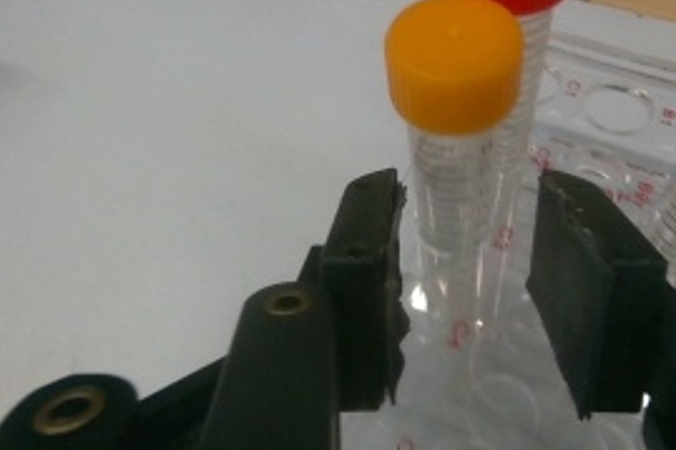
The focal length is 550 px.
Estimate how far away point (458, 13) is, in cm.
8.2
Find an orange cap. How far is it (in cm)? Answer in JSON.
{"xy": [453, 38], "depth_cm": 7.9}
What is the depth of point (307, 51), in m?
0.26
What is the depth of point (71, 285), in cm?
19.6
